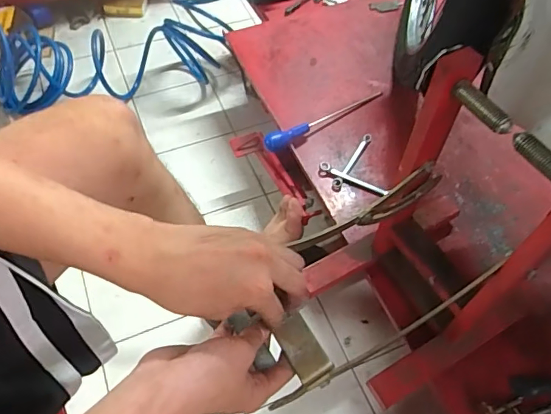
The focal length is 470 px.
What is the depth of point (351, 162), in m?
0.85
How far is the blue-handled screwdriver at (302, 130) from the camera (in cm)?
88.3
